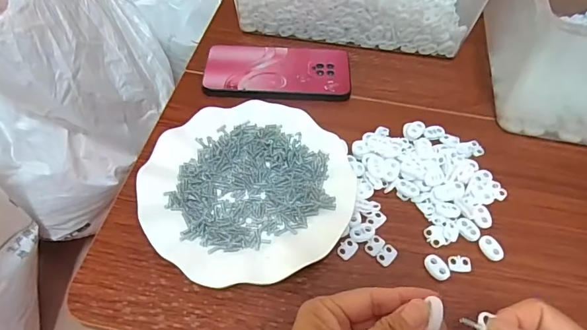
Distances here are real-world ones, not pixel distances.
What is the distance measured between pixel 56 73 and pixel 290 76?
1.173 feet

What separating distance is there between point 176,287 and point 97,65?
0.458 metres

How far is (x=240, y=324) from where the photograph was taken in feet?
1.054

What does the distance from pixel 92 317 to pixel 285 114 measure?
24.4 centimetres

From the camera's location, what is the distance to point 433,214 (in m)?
0.377

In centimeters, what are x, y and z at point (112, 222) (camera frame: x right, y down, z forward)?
(-15.7, 5.0, 36.2)

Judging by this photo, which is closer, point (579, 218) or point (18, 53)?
point (579, 218)

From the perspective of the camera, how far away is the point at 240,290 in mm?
334

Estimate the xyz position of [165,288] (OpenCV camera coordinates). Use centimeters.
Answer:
(-10.3, 10.0, 33.6)

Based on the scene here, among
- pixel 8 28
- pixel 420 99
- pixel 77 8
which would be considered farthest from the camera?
pixel 77 8

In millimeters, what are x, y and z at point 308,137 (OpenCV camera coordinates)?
(14, -27, 407)

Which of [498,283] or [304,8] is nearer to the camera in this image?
[498,283]

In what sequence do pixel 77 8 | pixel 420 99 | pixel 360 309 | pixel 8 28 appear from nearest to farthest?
pixel 360 309
pixel 420 99
pixel 8 28
pixel 77 8

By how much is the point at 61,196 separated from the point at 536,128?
0.716 meters

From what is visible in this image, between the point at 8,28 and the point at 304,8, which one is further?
the point at 8,28

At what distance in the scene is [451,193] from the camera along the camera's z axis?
1.269 ft

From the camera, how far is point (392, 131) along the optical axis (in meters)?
0.438

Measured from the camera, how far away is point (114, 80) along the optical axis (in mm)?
675

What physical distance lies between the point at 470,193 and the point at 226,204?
0.225 m

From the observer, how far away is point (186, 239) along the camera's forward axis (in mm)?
342

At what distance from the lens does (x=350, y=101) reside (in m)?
0.473

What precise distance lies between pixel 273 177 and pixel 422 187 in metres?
0.139

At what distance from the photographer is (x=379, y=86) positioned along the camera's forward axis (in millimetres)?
491
